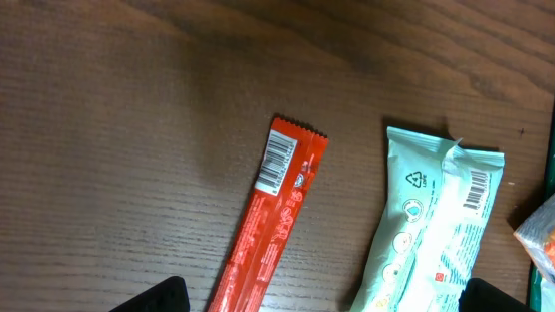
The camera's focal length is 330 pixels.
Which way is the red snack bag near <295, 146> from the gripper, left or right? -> left
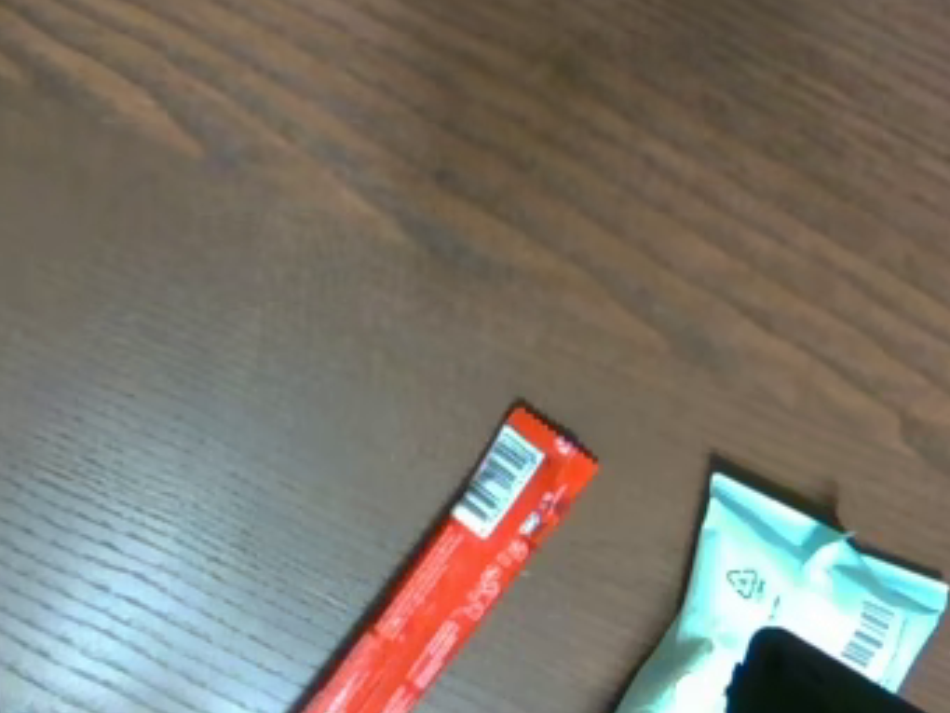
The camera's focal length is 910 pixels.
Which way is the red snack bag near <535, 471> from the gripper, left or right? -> right
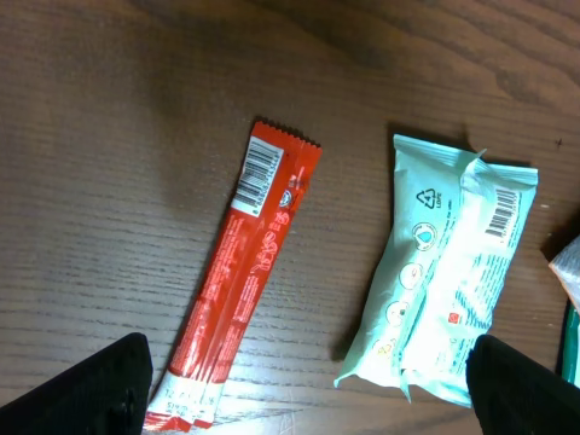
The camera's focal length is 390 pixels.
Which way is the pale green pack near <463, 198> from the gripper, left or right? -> right
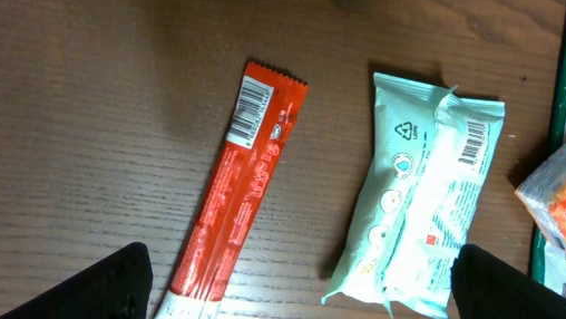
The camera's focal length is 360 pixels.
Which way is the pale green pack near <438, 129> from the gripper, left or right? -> right
